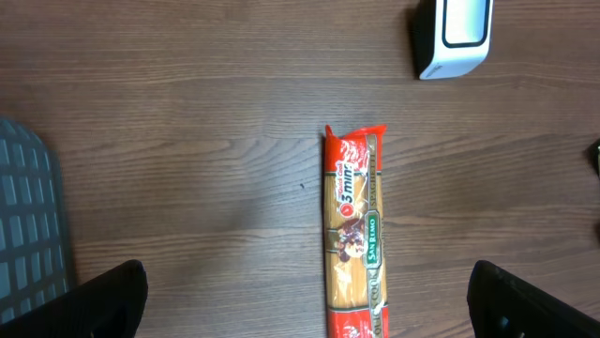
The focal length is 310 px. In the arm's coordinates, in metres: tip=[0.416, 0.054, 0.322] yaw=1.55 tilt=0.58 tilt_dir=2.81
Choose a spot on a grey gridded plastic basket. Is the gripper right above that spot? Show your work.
Grey gridded plastic basket: at (36, 262)
Spot straight below the gripper: (253, 217)
Offset right in the picture ~ -0.206 m
Offset up in the picture ~ -0.036 m
Picture right, in the arm's axes = (cos(yaw), sin(yaw)) = (cos(1.55), sin(1.55)) = (0.021, 1.000)
Picture up, in the arm's axes = (-sin(yaw), cos(yaw)) = (-1.000, 0.021)
Move = offset right * picture right + offset up * picture up = -0.206 * (0.021, 1.000) + (-0.036) * (-1.000, 0.021) = (0.032, -0.207) m
New position = tip + move = (0.416, 0.054) + (0.032, -0.207) = (0.448, -0.153) m
Length of the move = sqrt(0.032**2 + (-0.207)**2) = 0.209 m
Lined up (within 0.02 m)? 0.209 >= 0.02, so no
